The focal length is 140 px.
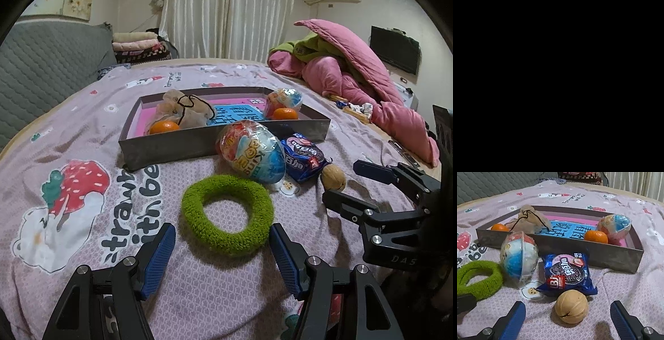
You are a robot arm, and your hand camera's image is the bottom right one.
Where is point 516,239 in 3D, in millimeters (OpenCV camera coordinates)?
(-56, -21, 166)

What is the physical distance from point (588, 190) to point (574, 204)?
45.3 cm

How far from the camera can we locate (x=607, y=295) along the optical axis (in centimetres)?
15.1

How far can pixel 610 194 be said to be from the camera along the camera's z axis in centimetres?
83.8

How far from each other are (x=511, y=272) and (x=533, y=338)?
0.263 ft

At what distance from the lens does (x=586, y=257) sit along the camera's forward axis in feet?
0.586

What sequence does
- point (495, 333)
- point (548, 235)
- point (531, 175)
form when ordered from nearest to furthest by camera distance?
point (495, 333) < point (548, 235) < point (531, 175)

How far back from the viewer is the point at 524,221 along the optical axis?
10.32 inches

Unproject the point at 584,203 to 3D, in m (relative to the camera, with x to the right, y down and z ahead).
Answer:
(0.104, -0.234, 0.573)

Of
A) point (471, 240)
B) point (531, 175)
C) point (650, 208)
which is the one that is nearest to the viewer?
point (471, 240)

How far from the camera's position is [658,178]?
186.9 cm

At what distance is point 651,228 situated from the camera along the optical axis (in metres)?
0.372

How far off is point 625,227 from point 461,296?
0.255m

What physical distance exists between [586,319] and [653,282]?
4.47 inches

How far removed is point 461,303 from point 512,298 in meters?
0.062

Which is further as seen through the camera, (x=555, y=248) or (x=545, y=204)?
(x=545, y=204)

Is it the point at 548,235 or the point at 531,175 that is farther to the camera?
the point at 531,175

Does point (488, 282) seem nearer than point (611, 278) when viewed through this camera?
Yes

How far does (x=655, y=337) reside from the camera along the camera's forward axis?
56 mm

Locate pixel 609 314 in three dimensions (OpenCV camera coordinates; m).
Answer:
(0.051, 0.061, 0.128)

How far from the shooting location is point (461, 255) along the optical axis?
0.219 metres

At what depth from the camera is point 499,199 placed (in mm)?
634

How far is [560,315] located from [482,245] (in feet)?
0.718
